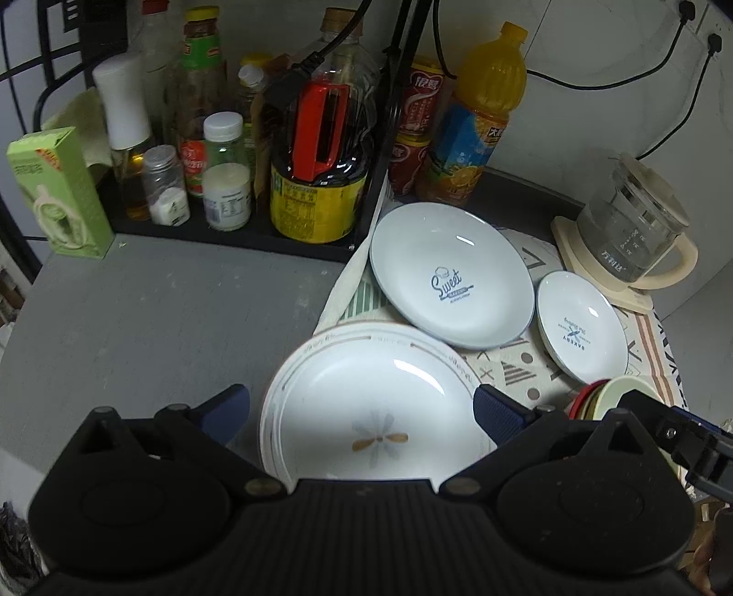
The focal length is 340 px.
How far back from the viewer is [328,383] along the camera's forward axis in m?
0.296

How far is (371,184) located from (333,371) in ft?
0.564

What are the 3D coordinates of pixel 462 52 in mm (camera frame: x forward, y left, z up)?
(340, -128, 329)

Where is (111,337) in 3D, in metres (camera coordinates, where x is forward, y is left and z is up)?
(0.285, 0.263, -0.032)

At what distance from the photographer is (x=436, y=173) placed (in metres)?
0.433

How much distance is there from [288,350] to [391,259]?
153 millimetres

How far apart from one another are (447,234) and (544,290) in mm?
149

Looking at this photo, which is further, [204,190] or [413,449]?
[204,190]

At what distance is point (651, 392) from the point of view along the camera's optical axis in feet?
0.820

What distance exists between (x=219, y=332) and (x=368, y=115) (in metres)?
0.250

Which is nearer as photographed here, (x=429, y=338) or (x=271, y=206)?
(x=429, y=338)

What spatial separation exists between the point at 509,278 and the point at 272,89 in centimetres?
34.0

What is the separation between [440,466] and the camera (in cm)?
27.7

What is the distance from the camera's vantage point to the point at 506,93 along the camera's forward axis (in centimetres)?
31.9

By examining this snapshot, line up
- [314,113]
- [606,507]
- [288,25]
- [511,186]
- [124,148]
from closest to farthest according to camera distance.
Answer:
[606,507]
[314,113]
[124,148]
[288,25]
[511,186]

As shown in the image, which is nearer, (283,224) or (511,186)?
(283,224)

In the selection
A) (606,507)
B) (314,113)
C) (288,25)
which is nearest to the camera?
(606,507)

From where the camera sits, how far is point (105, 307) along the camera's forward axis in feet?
0.982

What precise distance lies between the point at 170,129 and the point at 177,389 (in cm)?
28.5

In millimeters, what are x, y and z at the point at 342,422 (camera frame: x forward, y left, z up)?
(285, 18, -101)

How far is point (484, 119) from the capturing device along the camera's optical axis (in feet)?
1.139

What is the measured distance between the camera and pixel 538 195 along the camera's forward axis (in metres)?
0.521

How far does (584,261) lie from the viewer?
0.450m
